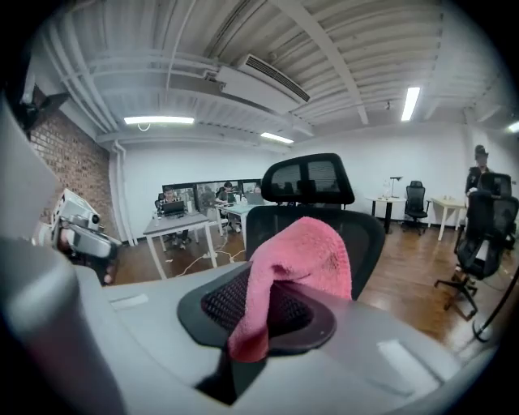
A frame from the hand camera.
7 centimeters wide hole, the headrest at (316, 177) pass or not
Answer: no
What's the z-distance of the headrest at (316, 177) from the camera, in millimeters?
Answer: 381
